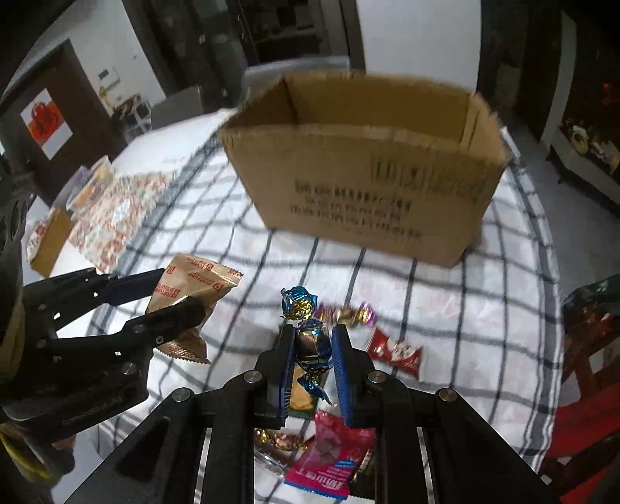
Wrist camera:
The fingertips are 10.0 centimetres off the table.
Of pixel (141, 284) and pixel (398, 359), pixel (141, 284) is higher.
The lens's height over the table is 22.9 centimetres.
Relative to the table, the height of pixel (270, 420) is 15.4 centimetres.
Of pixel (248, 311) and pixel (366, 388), pixel (248, 311) is lower.
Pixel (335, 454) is 2.0 centimetres above the table.
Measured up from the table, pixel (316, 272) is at 0.0 centimetres.
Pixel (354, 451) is 1.9 centimetres above the table.
